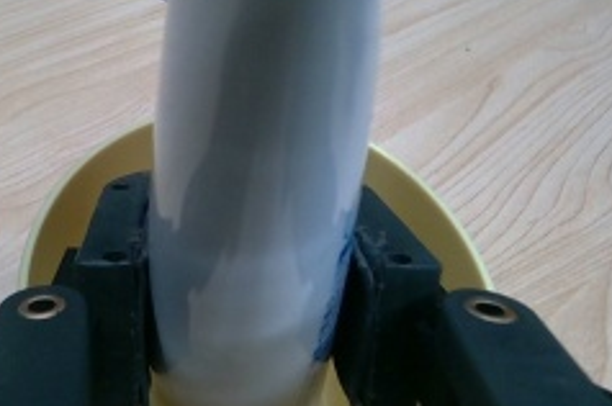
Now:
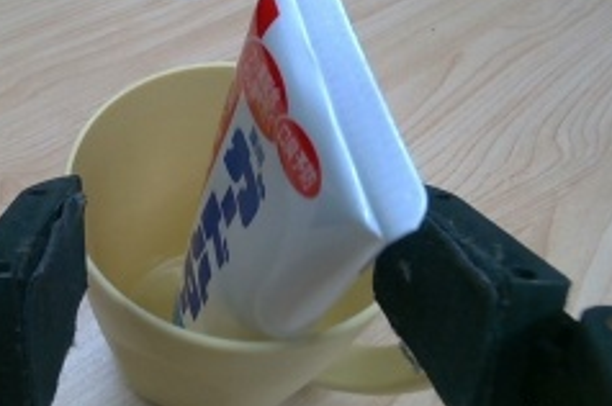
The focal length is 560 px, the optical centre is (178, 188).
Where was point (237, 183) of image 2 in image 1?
moved
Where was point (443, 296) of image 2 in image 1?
on the gripper
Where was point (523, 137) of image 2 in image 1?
[572, 177]
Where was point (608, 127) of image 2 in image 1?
out of view
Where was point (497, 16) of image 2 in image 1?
[538, 35]
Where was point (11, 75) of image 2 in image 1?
out of view
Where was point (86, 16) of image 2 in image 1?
[79, 25]
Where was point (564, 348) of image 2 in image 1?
on the gripper
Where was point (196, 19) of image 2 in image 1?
hidden
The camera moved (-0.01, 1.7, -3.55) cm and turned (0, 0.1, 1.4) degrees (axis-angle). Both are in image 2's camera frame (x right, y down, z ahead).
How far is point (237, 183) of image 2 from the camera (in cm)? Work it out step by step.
Same point in image 1: it moved, so can't triangulate
Depth ≈ 10.7 cm
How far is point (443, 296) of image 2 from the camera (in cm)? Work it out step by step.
Same point in image 1: it moves with the camera, so can't triangulate
Depth ≈ 7.9 cm
